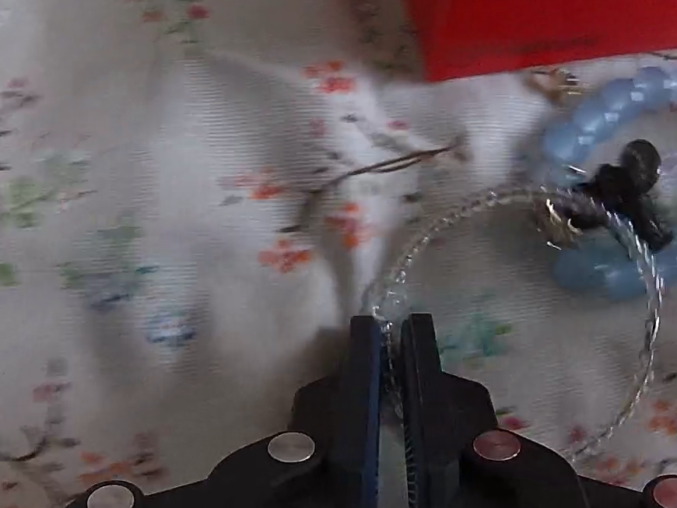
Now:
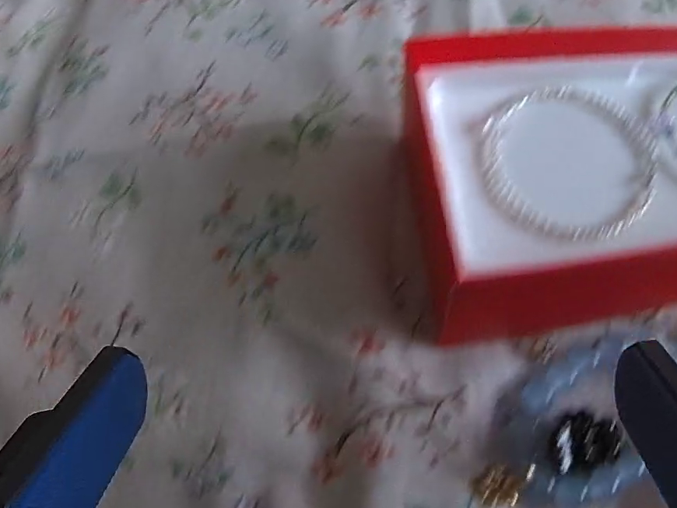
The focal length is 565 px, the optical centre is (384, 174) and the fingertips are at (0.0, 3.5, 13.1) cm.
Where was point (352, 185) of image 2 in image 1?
out of view
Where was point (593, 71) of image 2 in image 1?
out of view
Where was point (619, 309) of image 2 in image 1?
[649, 43]
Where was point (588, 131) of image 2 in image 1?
out of view
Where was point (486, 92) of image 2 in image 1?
out of view
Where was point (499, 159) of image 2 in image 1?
out of view
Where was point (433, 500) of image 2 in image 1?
[436, 298]
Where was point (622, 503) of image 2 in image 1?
out of view
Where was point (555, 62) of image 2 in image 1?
out of view
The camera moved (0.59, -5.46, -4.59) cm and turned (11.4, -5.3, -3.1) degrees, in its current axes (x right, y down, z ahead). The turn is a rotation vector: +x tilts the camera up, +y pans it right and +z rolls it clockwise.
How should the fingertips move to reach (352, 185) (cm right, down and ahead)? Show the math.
Match in image 1: out of view, so can't triangulate
Depth by eye ≈ 21.7 cm
Right of the camera = (x - centre x) * depth / focal length = (352 - 384) * 21.7 / 565 = -1.2 cm
Down from the camera = (y - centre y) * depth / focal length = (185 - 174) * 21.7 / 565 = 0.4 cm
Offset = (right, down, depth) - fingertips = (-1.2, 0.4, 21.7) - (0.0, 3.5, 13.1) = (-1.2, -3.1, 8.6) cm
Between the fingers? no
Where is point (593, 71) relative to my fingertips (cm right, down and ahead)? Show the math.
Match in image 1: out of view, so can't triangulate
Depth by eye ≈ 20.3 cm
Right of the camera ≈ 8.0 cm
Down from the camera ≈ -3.9 cm
Offset = (right, down, depth) - fingertips = (8.0, -3.9, 20.3) - (0.0, 3.5, 13.1) = (8.0, -7.4, 7.2) cm
Between the fingers? no
